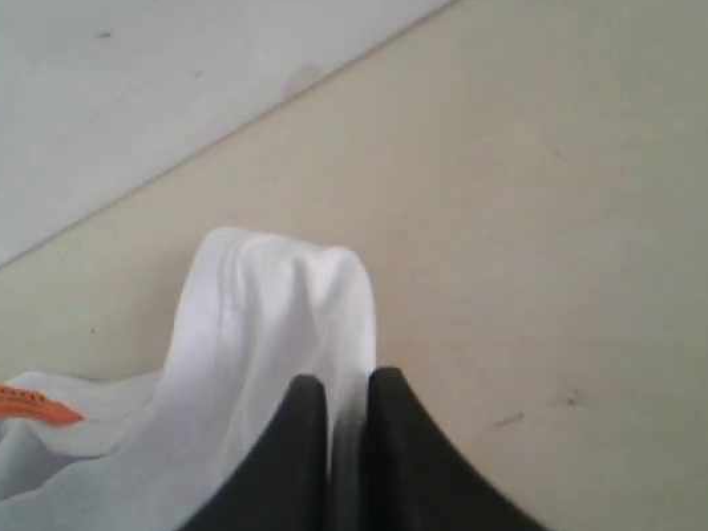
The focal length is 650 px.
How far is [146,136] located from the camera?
0.226 metres

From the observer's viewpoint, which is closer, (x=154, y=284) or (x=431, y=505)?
(x=431, y=505)

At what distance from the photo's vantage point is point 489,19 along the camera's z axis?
0.547 feet

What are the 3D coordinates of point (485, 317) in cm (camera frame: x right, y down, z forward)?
(3.2, 1.3, 16.2)

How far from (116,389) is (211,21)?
14.9 cm

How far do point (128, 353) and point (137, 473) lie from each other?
0.187 feet

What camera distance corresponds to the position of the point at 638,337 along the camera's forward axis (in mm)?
139

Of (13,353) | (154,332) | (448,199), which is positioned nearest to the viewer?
(448,199)

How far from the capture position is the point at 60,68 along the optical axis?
0.180 m

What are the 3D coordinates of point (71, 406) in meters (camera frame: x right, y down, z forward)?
(-0.107, 0.054, 0.250)

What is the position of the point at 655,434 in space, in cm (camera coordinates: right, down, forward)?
(6.1, 3.4, 13.6)

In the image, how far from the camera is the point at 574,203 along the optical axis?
5.90 inches

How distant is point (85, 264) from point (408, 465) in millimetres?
247

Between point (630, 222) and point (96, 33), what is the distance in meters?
0.138

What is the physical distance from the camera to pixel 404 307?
178mm

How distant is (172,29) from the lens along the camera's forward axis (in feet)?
0.557

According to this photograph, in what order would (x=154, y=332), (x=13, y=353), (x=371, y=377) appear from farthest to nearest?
(x=13, y=353) → (x=154, y=332) → (x=371, y=377)

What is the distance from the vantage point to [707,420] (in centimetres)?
13.1

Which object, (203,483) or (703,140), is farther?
(203,483)

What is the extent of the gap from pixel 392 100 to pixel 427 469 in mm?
125

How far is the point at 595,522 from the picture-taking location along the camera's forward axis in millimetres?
143
